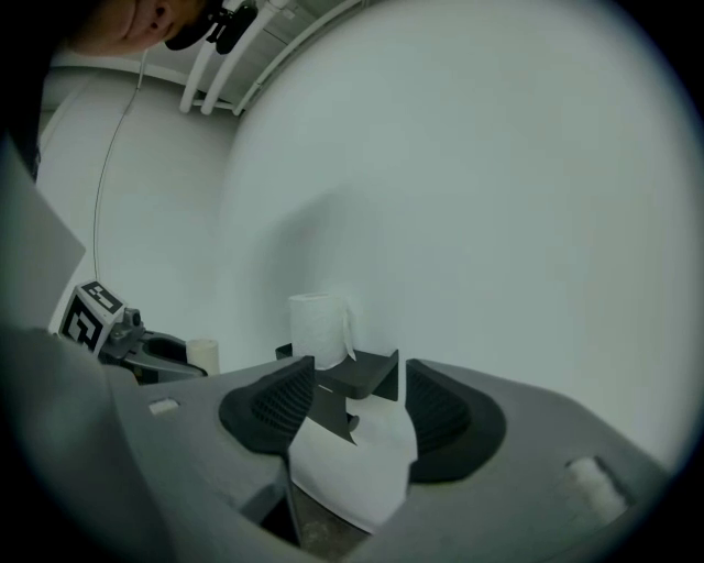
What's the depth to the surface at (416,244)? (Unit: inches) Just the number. 8.3
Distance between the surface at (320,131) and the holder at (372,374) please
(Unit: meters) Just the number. 0.497
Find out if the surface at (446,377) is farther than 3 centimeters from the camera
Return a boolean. true
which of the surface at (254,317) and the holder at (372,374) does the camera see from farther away surface at (254,317)
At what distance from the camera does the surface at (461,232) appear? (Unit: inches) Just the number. 7.0
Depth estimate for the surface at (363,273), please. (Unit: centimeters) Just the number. 25.7
